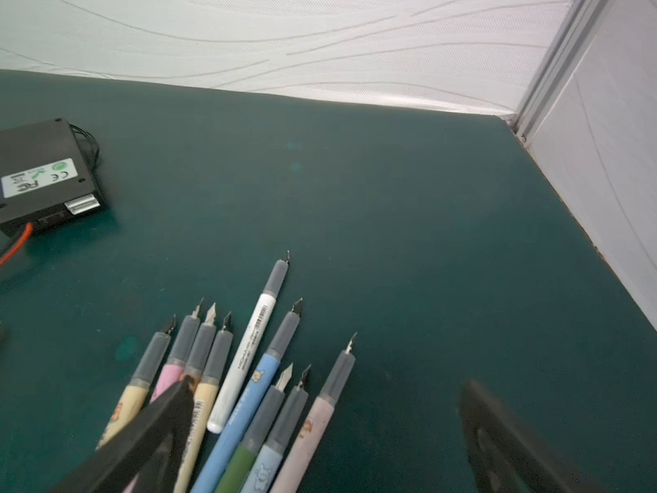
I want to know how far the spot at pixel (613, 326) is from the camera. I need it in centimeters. ~21 centimeters
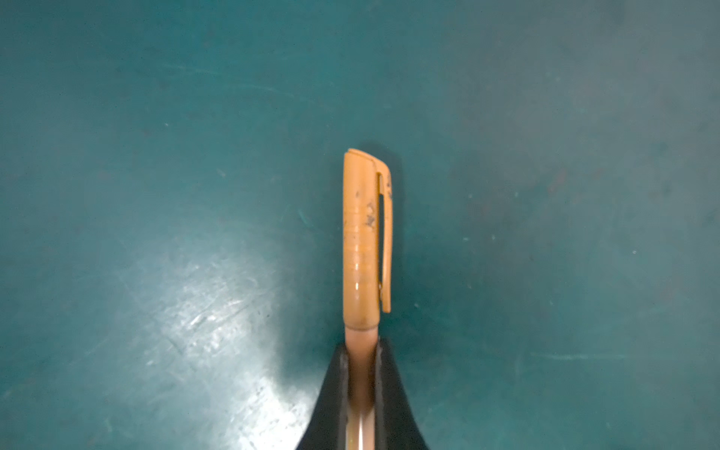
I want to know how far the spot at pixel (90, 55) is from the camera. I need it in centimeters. ~10 centimeters
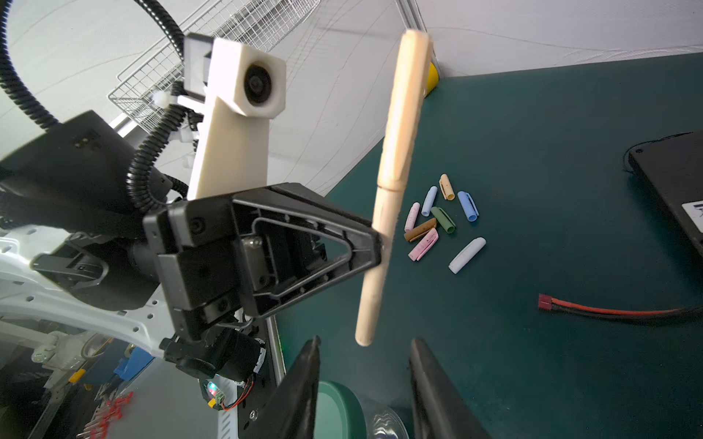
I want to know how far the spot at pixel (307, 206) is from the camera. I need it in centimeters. ~13 centimeters
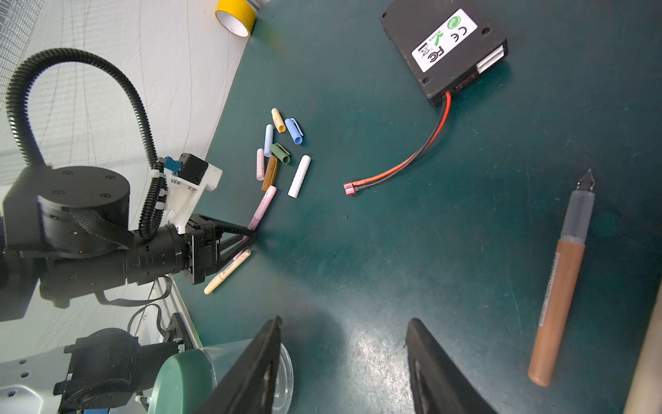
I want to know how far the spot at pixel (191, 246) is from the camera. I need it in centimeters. ~29 centimeters
